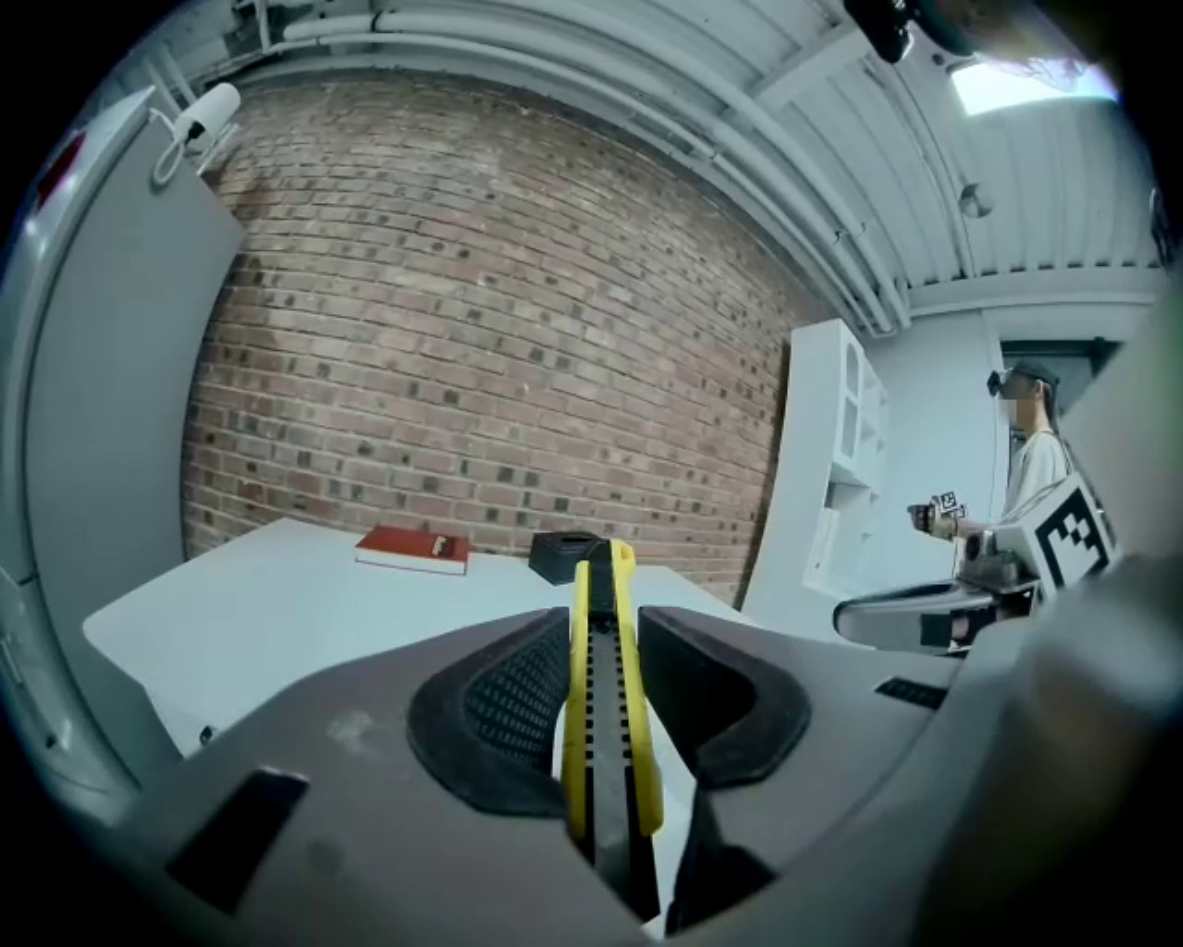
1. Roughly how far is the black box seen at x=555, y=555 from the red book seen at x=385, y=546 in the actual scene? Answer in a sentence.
The vector from the black box seen at x=555, y=555 to the red book seen at x=385, y=546 has a length of 0.378 metres.
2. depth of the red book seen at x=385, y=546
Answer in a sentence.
Looking through the camera, the red book seen at x=385, y=546 is about 0.502 metres away.
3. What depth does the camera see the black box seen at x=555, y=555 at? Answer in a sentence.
From the lens, the black box seen at x=555, y=555 is about 0.629 metres away.
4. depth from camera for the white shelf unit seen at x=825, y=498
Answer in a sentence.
Along the camera's viewing axis, the white shelf unit seen at x=825, y=498 is 1.334 metres out.
